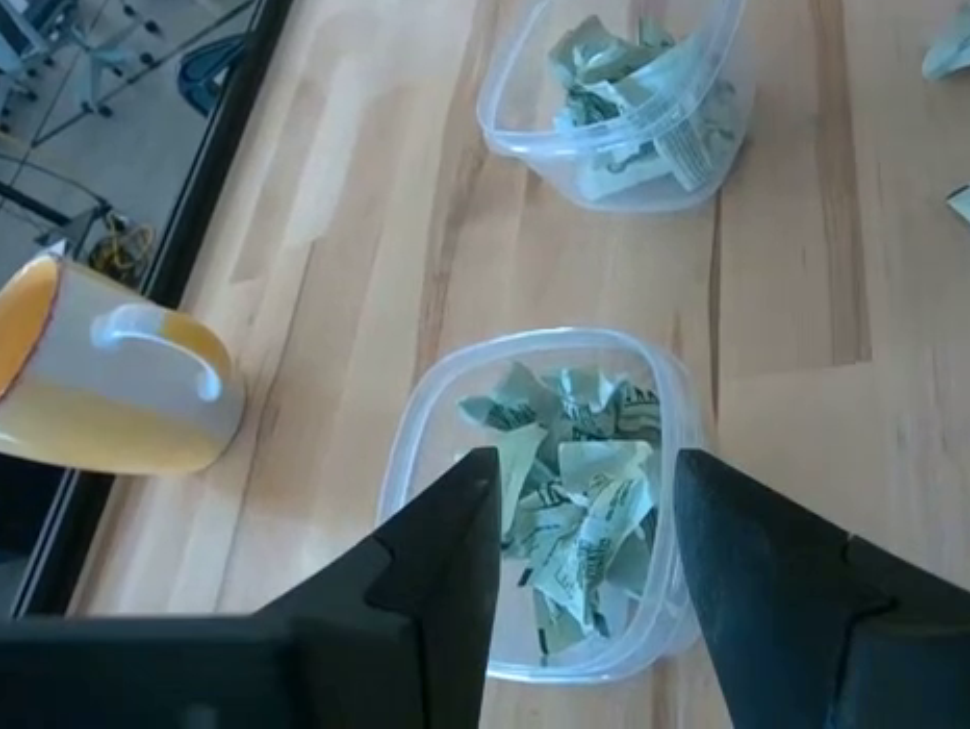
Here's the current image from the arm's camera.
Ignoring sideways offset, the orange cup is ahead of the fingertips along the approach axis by 15.8 cm.
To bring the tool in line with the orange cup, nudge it left.
